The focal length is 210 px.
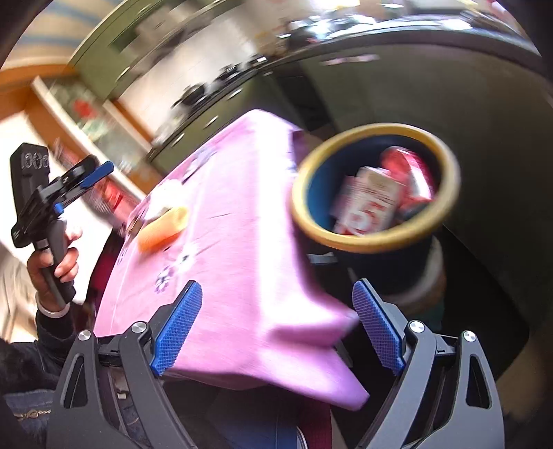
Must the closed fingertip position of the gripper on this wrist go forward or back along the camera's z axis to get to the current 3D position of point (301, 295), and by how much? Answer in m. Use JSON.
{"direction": "forward", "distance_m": 0.071}

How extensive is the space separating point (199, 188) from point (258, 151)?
14.4 cm

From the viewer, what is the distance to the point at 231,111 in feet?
5.337

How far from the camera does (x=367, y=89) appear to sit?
0.551 metres

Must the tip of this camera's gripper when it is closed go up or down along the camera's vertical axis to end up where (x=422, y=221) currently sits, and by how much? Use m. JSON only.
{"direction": "up", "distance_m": 0.043}

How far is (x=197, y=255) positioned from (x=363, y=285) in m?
0.217

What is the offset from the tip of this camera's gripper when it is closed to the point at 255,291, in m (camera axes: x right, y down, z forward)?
(-0.017, 0.017, 0.047)

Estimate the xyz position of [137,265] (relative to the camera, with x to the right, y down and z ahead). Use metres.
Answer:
(-0.294, 0.079, 0.386)

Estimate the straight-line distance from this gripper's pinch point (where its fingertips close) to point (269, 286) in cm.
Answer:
5.5

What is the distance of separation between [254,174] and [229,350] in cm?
23.6

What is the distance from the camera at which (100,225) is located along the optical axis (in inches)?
46.05

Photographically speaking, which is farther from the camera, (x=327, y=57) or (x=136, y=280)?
(x=327, y=57)

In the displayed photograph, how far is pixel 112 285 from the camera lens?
0.443 m

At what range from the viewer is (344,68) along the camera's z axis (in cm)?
56.1

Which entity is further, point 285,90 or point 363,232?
point 285,90

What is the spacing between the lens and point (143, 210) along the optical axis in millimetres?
641

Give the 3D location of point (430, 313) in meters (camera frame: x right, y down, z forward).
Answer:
(0.378, 0.206, 0.382)

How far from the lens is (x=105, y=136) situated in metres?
1.202

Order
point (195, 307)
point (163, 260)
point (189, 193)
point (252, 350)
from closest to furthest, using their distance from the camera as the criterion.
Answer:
point (195, 307) → point (252, 350) → point (163, 260) → point (189, 193)

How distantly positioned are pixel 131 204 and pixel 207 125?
0.927 meters

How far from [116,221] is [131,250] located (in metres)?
1.109

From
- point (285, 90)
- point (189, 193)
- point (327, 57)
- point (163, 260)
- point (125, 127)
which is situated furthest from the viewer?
point (125, 127)

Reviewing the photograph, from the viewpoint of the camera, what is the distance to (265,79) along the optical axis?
1512 mm

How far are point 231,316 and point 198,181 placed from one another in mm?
353

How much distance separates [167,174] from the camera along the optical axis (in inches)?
71.18

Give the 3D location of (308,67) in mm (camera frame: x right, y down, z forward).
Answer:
(157, -745, 769)

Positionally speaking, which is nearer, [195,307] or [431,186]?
[195,307]
